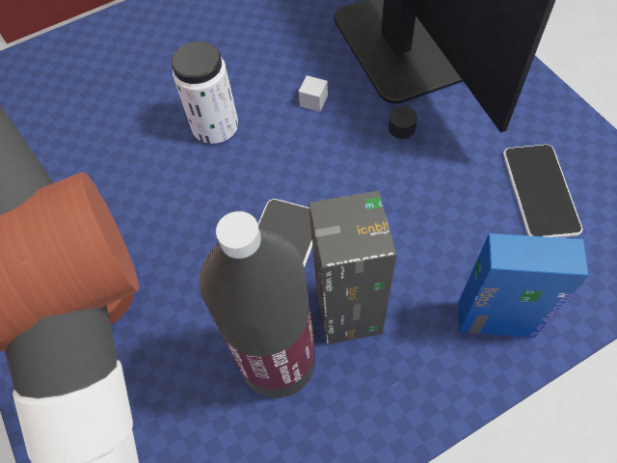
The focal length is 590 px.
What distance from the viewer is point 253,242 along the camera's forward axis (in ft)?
1.363

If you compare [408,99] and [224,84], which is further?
[408,99]

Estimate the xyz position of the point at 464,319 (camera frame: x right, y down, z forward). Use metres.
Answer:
(0.176, 0.100, 0.665)

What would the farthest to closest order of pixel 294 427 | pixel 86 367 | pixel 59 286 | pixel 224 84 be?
pixel 224 84 > pixel 294 427 > pixel 86 367 > pixel 59 286

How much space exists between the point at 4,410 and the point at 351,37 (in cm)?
70.7

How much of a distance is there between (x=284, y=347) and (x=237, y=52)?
0.572 m

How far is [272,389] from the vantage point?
2.080 ft

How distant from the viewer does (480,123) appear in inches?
33.25

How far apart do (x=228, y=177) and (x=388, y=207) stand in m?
0.227

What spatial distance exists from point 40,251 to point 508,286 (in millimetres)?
434

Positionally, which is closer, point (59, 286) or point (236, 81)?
point (59, 286)

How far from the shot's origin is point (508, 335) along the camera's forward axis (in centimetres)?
68.7

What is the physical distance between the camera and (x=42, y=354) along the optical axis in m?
0.315

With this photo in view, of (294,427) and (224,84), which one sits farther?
(224,84)

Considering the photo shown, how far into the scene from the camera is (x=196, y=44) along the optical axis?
758 millimetres

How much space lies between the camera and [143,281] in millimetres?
749

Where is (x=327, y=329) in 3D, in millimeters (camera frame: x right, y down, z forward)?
(21, 108, 651)

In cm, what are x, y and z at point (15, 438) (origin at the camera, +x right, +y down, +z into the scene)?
(-32.8, 23.2, 66.0)

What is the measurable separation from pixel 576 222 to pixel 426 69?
31.5cm

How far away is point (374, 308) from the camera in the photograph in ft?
2.033

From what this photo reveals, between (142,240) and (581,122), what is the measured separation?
633 mm

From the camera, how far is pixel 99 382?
0.334 metres

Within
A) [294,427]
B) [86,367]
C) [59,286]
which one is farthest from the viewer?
[294,427]
